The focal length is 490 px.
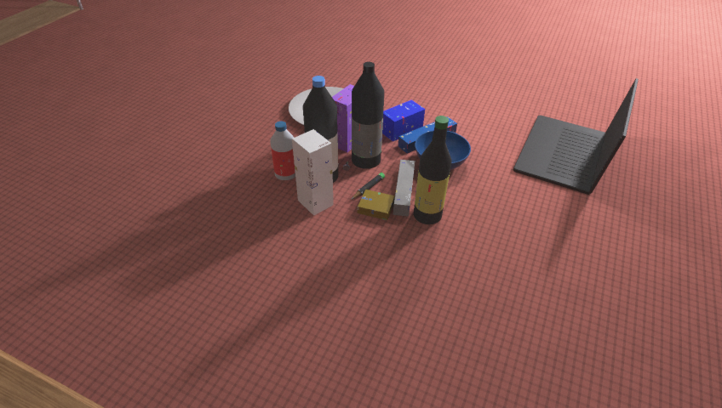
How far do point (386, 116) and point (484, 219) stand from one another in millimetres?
453

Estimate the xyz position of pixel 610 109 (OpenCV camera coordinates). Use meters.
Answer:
(0.861, -0.328, 1.710)

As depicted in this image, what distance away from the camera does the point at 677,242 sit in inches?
49.55

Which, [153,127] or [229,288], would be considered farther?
[153,127]

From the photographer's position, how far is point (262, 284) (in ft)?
3.75

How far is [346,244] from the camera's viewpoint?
123.7cm

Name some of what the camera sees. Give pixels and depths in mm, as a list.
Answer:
- box (403, 188): 1334 mm
- bottle (367, 119): 1335 mm

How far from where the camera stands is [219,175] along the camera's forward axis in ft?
4.67

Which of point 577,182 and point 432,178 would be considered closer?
point 432,178

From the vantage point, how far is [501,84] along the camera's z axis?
1.82m

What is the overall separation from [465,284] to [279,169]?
0.60 m

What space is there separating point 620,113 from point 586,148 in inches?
5.42

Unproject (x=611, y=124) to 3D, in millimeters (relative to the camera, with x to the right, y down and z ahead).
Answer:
(770, -245, 1520)

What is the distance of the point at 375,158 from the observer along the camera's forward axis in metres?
1.44

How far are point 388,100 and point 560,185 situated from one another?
64.8 centimetres

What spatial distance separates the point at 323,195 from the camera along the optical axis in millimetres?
1288

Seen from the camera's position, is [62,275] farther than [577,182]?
No

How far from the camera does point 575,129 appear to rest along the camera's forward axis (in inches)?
62.77
